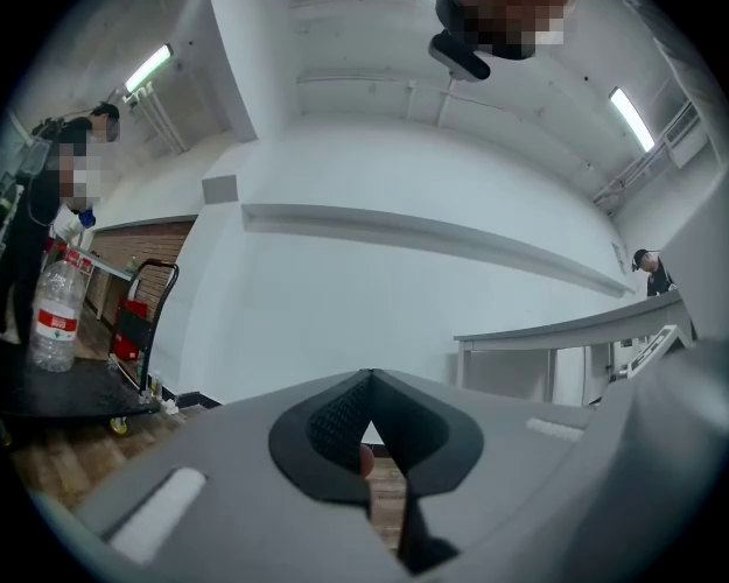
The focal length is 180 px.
Quick one: the spot at pixel <439, 188> nearer the lens than the spot at pixel <422, 325>? Format: JSON Answer: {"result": false}
What distance separates the spot at pixel <272, 283> from the camera (meters)? Round it. Format: JSON Answer: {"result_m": 5.4}
For this image, determine the depth of the spot at pixel <299, 322>. [meters] Round it. Format: JSON Answer: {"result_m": 5.0}
Report the point-to-point distance between the spot at pixel <422, 325> and the spot at pixel <439, 188>. [meters] Round it. Format: JSON Answer: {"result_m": 5.4}
In this picture, how far from the camera is the spot at pixel <296, 244> (meters)? Round it. Format: JSON Answer: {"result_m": 5.8}
The spot at pixel <429, 215> — depth (meters)? Round it. Format: JSON Answer: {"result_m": 5.7}
Looking at this photo, what's the depth of the spot at pixel <430, 271> (meters)? Round it. Format: JSON Answer: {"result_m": 5.7}
